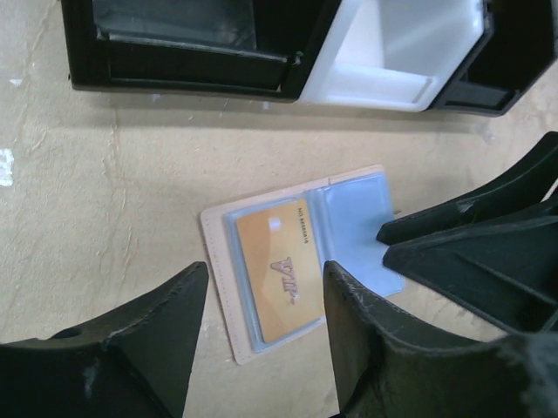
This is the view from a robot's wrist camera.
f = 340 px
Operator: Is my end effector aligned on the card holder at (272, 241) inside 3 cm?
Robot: no
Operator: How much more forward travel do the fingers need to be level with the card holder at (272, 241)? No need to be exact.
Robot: roughly 2 in
